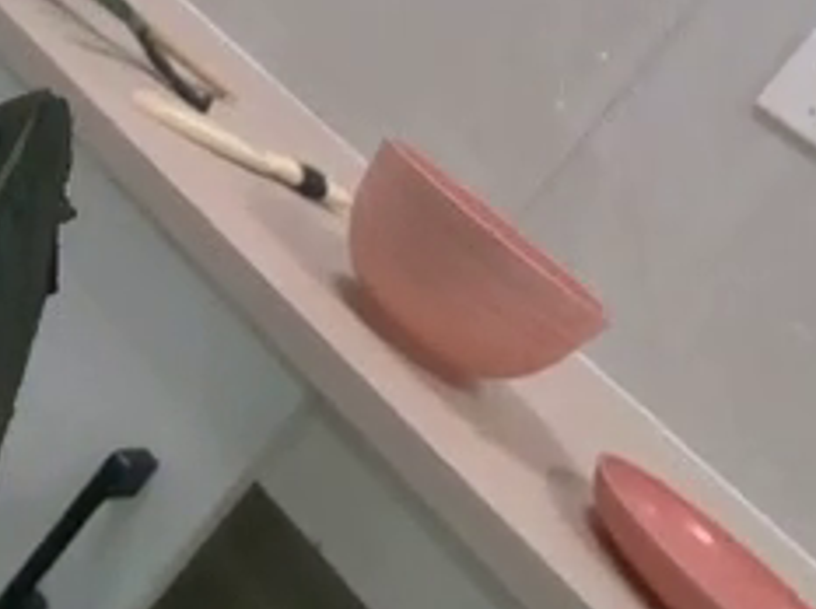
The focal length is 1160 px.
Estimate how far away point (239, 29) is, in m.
1.25
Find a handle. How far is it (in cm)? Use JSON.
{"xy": [19, 607], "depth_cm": 48.8}
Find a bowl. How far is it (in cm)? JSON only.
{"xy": [471, 299], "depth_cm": 51.4}
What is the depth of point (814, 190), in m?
0.95
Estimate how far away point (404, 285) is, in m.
0.52
